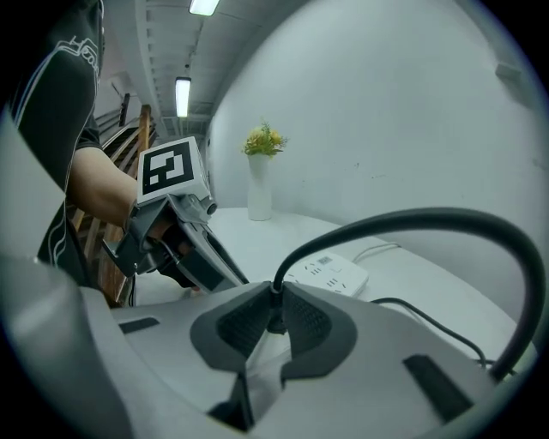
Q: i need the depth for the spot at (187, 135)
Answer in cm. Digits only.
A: 303.6
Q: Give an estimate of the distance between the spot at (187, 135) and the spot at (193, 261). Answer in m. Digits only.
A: 4.616
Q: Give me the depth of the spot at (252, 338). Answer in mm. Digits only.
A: 76
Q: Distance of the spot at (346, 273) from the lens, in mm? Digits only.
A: 169
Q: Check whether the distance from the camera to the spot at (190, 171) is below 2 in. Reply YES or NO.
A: NO
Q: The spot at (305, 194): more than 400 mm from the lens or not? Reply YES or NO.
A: YES
